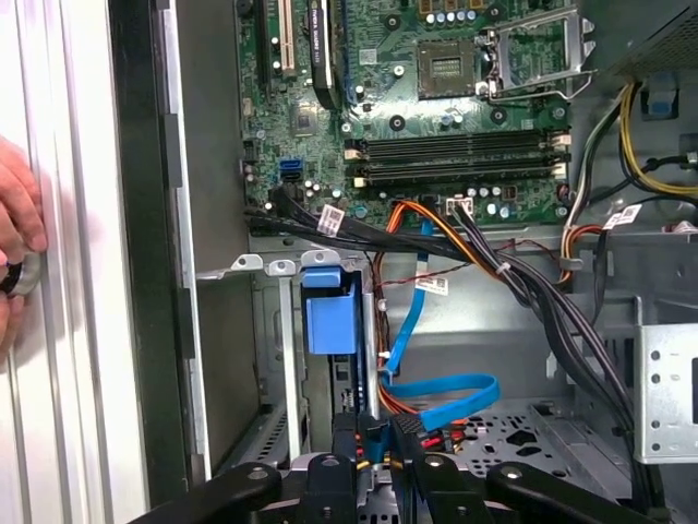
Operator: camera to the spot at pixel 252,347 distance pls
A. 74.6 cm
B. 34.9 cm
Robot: B
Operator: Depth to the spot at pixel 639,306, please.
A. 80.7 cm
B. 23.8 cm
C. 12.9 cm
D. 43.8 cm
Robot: B
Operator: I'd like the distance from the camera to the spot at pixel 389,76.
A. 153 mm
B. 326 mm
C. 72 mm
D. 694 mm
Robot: B
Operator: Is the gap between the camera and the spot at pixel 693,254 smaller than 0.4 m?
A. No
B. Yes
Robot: B
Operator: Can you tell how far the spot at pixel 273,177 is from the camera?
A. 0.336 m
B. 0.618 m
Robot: A
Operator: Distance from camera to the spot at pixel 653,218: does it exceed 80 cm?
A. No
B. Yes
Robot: A
